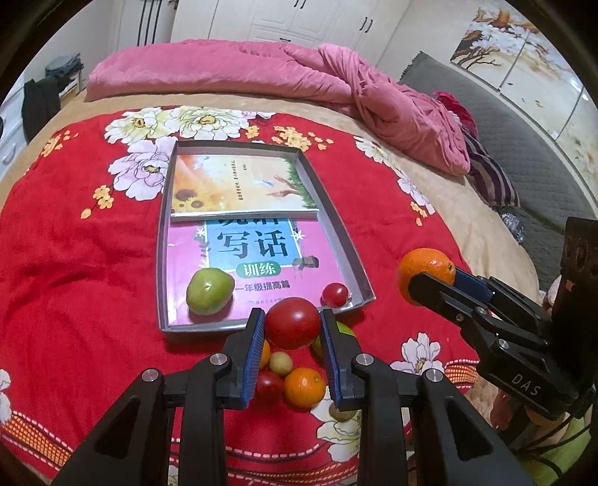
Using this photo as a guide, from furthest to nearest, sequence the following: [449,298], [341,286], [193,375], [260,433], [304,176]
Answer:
[304,176] > [341,286] > [260,433] > [449,298] > [193,375]

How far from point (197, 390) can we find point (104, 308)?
0.20 metres

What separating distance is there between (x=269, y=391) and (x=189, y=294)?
0.373 feet

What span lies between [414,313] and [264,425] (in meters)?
0.25

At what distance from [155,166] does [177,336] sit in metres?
0.27

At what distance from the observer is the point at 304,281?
0.893 ft

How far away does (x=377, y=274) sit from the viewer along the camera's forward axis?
316 millimetres

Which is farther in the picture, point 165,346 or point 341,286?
point 341,286

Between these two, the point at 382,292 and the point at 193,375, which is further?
the point at 382,292

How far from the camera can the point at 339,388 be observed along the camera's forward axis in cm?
6.9

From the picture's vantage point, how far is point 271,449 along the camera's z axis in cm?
16.1

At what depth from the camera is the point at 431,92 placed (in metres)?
1.30

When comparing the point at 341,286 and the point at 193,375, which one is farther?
the point at 341,286

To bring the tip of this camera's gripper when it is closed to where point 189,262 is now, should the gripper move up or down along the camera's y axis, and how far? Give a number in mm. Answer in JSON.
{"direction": "up", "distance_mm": 27}

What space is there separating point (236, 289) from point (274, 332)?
142 millimetres

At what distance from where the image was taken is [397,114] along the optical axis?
0.55 meters

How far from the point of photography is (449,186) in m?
0.68

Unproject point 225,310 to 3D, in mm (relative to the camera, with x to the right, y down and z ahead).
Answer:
(-70, 55, 222)

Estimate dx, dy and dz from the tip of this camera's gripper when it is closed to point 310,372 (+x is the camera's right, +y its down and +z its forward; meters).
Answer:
(0.015, 0.076, 0.071)

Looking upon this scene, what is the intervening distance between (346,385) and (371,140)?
2.386ft

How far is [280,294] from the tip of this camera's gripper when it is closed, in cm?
12.3

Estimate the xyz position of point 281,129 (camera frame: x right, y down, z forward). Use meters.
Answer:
(-0.029, -0.277, 0.453)

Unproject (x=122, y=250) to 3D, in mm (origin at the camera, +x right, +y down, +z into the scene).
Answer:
(-200, -6, 214)

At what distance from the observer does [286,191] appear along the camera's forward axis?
1.116 feet

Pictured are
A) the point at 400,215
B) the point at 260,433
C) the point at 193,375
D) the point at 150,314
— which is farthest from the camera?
the point at 400,215

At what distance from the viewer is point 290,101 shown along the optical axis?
0.64m

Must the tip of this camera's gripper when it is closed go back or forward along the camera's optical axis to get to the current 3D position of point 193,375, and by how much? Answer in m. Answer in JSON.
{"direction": "back", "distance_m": 0.062}
